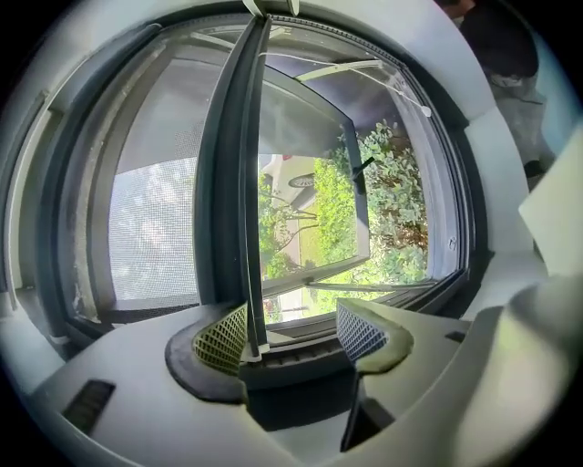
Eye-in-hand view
### Checking: how far is point (417,202) from my camera right now?
408 millimeters.

### Checking: how far is point (381,264) from my camera right now?
574 millimeters.

### Checking: how far is point (367,258) from my camera right now?
516 millimeters.

### Checking: how far is point (411,232) from my camera right now?
447 millimeters.

### Checking: how far is point (384,180) from my camera right now?
532 millimeters.

